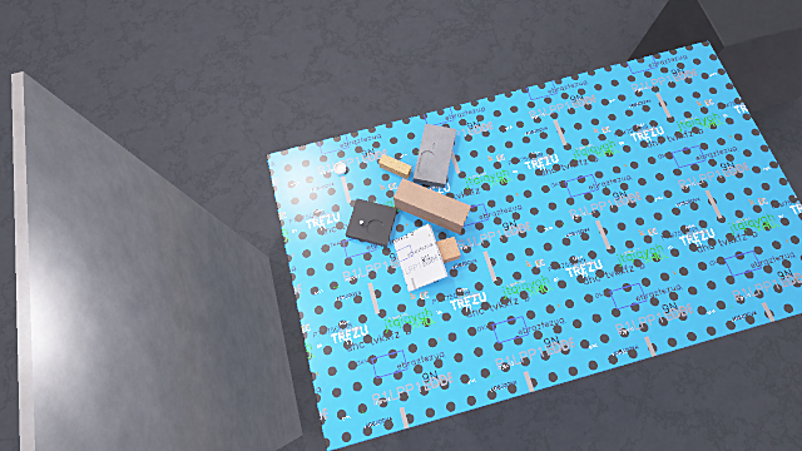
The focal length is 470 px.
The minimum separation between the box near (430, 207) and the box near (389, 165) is 29mm.
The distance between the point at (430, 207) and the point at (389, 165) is 171mm.
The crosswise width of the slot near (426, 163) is 38mm.
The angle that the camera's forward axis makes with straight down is 17°.
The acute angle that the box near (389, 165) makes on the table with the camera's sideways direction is 26°.
